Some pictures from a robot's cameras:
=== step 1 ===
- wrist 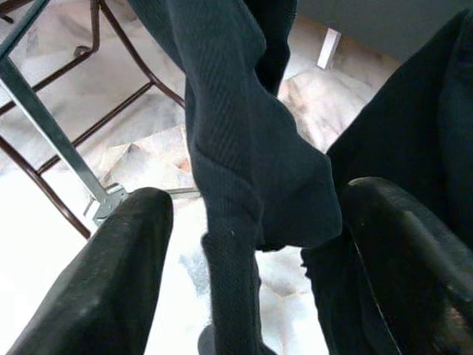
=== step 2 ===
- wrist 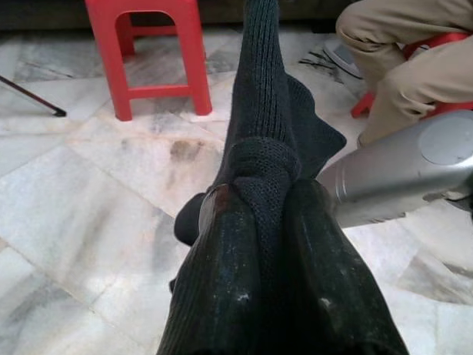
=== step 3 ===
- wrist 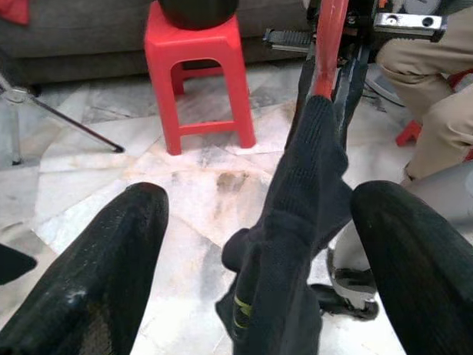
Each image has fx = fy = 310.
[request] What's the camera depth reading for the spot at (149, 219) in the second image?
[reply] roughly 916 mm
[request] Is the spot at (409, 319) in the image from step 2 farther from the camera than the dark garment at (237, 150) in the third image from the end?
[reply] yes
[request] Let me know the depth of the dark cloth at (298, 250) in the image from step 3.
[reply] roughly 99 mm
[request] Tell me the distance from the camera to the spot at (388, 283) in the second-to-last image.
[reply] roughly 878 mm
